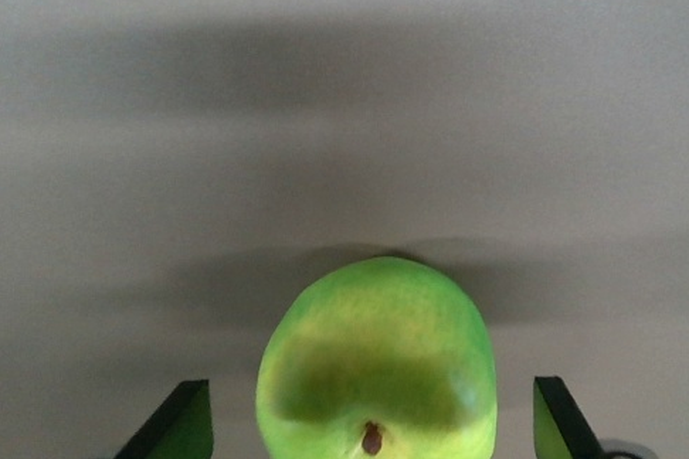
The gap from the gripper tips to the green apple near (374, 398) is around 0.4 centimeters.
